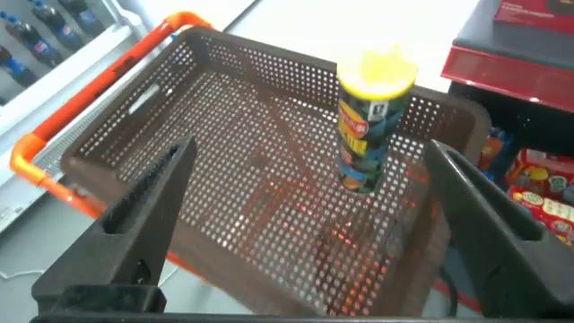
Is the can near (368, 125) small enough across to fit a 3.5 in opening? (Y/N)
Y.
